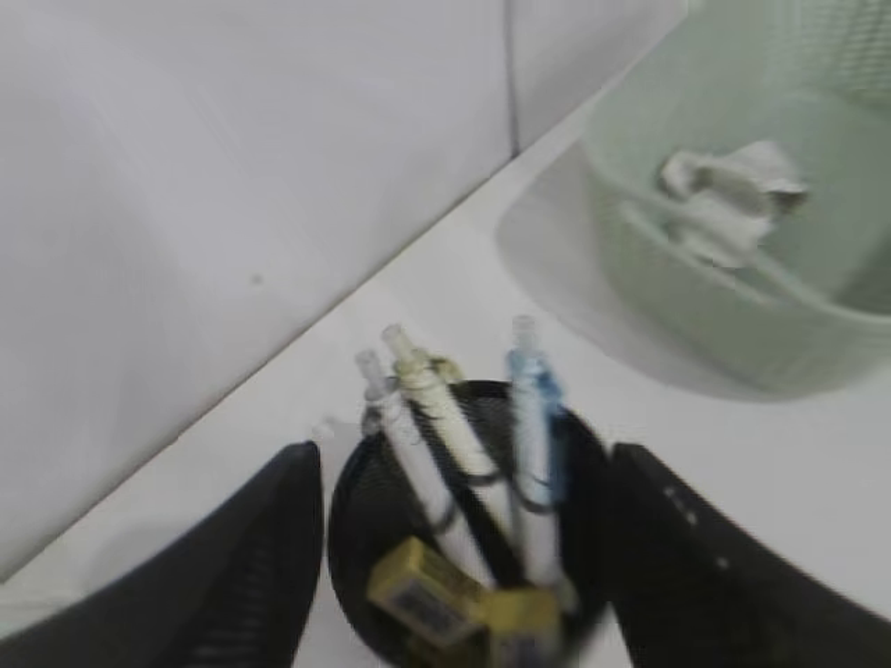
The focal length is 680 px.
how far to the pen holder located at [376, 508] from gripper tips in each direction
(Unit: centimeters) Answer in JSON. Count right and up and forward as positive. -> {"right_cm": -2.3, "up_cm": -5.2, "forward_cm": 6.2}
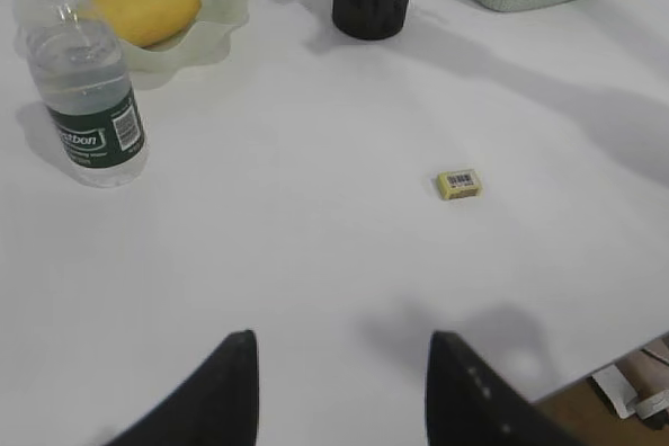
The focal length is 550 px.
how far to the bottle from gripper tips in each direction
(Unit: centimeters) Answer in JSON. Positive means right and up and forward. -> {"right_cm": -16.4, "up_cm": 5.0, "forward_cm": 26.0}
